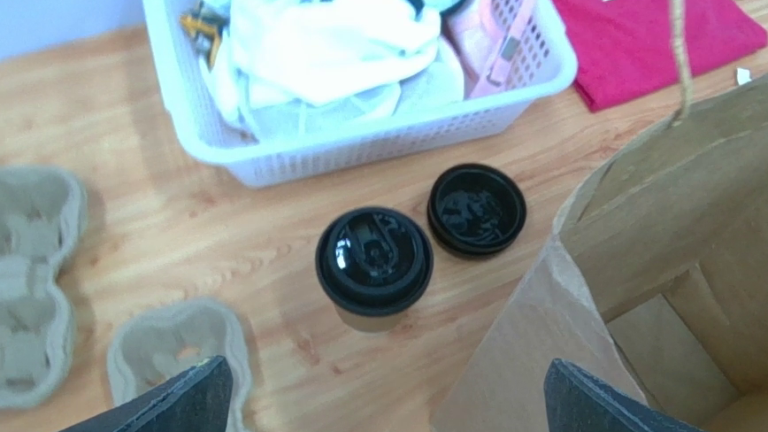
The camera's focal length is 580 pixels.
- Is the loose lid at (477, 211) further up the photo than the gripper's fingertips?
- yes
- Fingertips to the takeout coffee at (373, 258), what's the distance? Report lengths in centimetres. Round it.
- approximately 28cm
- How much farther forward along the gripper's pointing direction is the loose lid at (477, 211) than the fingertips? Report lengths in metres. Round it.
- approximately 0.33m
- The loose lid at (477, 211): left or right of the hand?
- right
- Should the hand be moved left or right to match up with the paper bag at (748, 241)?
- right
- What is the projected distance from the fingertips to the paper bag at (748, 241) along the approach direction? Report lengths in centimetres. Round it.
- approximately 22cm
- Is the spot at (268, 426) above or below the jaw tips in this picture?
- below
